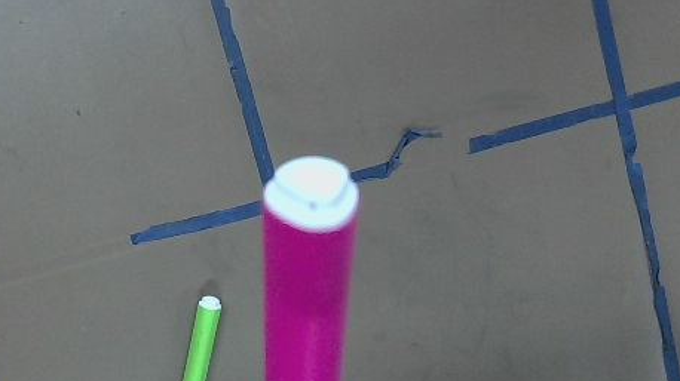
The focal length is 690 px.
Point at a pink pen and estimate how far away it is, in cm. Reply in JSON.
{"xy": [312, 194], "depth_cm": 11.2}
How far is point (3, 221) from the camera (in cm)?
46.5
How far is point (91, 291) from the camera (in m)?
0.473
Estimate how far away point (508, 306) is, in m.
0.479
